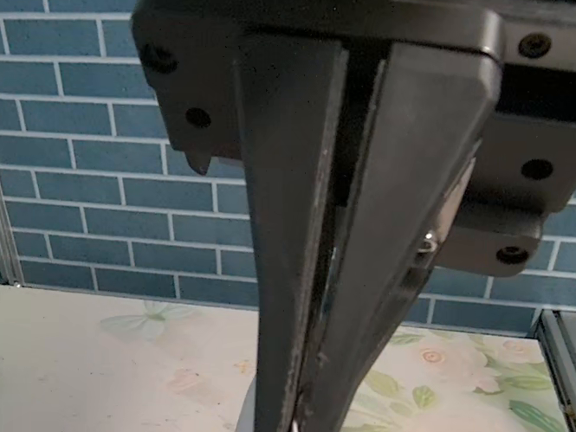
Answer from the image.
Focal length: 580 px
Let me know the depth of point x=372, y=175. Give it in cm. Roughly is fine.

11 centimeters

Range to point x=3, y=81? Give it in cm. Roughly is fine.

75 centimeters

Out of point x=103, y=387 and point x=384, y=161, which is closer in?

Point x=384, y=161

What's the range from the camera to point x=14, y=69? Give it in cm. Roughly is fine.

74 centimeters

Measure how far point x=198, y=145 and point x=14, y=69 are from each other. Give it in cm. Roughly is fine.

67 centimeters

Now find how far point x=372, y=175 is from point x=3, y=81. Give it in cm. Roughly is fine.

75 centimeters

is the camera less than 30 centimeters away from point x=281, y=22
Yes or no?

Yes

